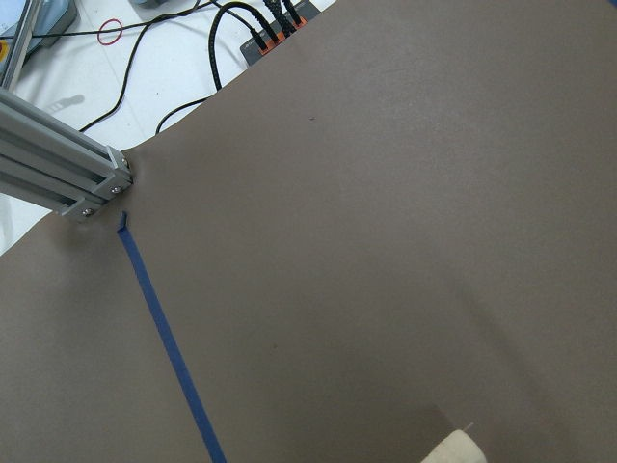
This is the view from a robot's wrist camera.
the point at (x=295, y=354) depth (from camera) (cm) ... 31.1
depth separation the point at (x=602, y=124) to the point at (x=154, y=418) (cm) ... 4.7
camera depth of the point at (x=201, y=89) (cm) ... 53.2
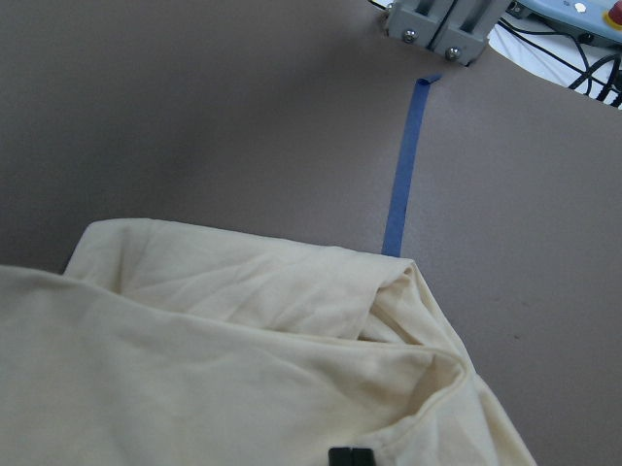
the point at (x=359, y=83) depth (from camera) (cm) ... 29.1
camera depth of the point at (x=569, y=65) (cm) ... 53.2
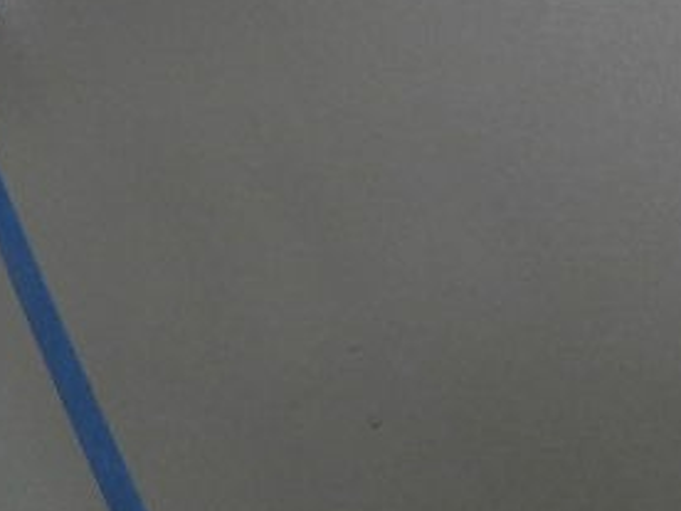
the point at (x=75, y=250) depth (from camera) (cm) ... 35.6
camera depth of the point at (x=45, y=193) (cm) ... 36.5
